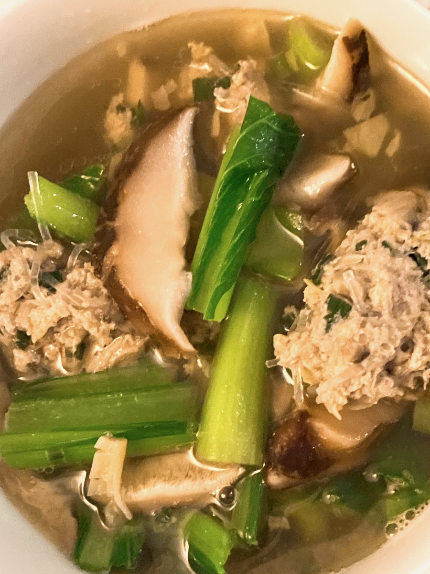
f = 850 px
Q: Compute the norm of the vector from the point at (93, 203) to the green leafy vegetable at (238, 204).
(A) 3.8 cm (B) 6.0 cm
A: A
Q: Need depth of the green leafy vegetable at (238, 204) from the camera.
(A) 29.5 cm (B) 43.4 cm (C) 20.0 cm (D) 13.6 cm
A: C
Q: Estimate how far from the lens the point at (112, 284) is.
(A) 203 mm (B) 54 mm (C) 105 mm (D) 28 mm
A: A
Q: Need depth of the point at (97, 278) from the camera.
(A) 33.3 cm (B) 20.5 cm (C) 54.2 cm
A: B
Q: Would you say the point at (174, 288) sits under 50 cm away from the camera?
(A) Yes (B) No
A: A
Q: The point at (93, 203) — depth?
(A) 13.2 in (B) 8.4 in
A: B
